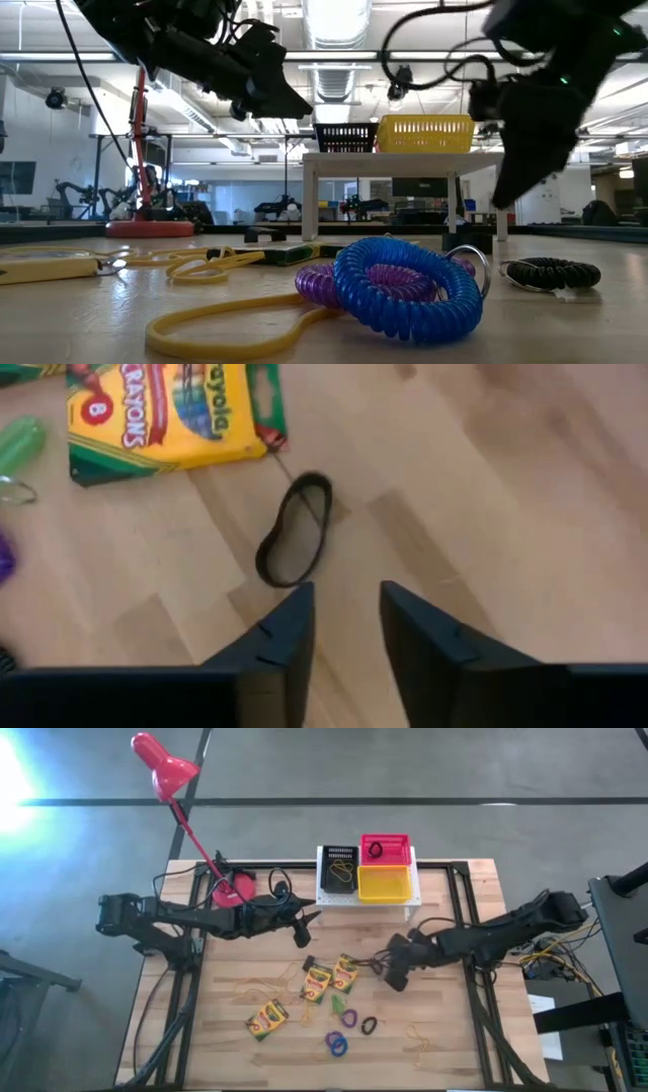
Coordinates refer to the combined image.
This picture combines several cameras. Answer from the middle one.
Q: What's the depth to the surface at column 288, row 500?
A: 0.167 meters
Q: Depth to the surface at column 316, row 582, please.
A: 0.161 meters
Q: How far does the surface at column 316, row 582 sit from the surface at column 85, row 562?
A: 0.124 meters
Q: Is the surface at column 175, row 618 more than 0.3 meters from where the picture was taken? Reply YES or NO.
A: NO
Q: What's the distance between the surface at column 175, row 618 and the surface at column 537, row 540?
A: 0.180 meters
